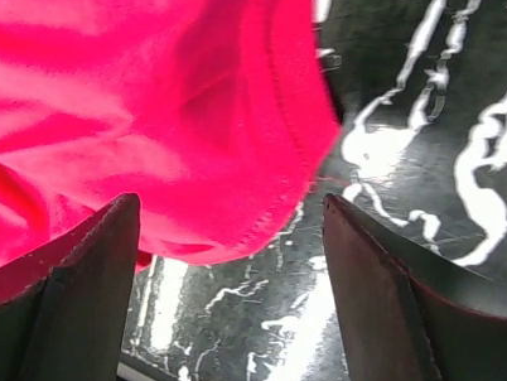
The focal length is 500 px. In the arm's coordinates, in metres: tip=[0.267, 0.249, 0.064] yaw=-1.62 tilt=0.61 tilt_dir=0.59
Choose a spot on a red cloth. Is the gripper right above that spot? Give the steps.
Red cloth: pixel (67, 15)
Spot straight below the gripper: (274, 148)
Offset right in the image ≈ -0.056 m
Offset up in the image ≈ 0.052 m
Image right, in the arm's axes = (cos(yaw), sin(yaw)) = (cos(-1.62), sin(-1.62)) = (-0.049, -0.999)
Image up, in the arm's axes = (-sin(yaw), cos(yaw)) = (0.999, -0.049)
Move = offset right * image right + offset up * image up = -0.056 * (-0.049, -0.999) + 0.052 * (0.999, -0.049) = (0.055, 0.053) m
Goal = tip + move = (0.267, 0.249) + (0.055, 0.053) = (0.322, 0.302) m
Length of the move = sqrt(0.055^2 + 0.053^2) = 0.076 m
Lined up (within 0.02 m)? 0.076 >= 0.02, so no
